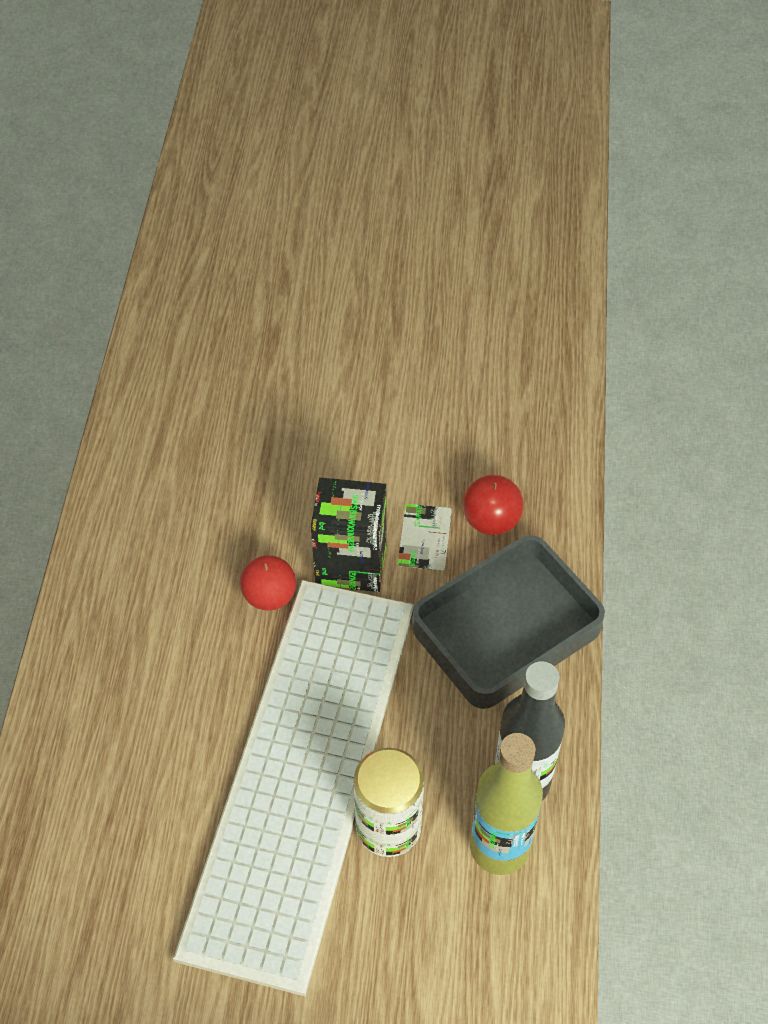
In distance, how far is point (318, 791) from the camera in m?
1.41

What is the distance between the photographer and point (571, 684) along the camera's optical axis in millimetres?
1496

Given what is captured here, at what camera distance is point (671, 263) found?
290.0 cm

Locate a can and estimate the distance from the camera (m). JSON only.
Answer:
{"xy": [388, 801], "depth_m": 1.293}

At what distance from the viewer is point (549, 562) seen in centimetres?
156.1

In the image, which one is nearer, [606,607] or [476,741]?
[476,741]

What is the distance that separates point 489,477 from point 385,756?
15.45 inches

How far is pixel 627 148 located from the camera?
3097 mm

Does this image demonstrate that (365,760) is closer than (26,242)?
Yes

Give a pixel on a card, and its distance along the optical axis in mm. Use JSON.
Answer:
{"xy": [424, 537], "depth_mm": 1601}

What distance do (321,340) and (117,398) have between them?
26.6 centimetres

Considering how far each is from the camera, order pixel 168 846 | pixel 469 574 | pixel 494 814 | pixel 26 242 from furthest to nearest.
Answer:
pixel 26 242, pixel 469 574, pixel 168 846, pixel 494 814

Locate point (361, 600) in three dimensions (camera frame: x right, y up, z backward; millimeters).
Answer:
(-25, -98, -1536)

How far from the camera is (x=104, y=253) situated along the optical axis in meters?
2.92

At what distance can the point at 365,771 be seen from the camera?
1.31 metres

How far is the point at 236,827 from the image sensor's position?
1.39 metres

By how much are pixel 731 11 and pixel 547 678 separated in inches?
103.04

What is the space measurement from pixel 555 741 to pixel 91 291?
1852 mm

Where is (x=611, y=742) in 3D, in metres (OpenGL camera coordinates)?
(0.374, -0.379, -2.292)
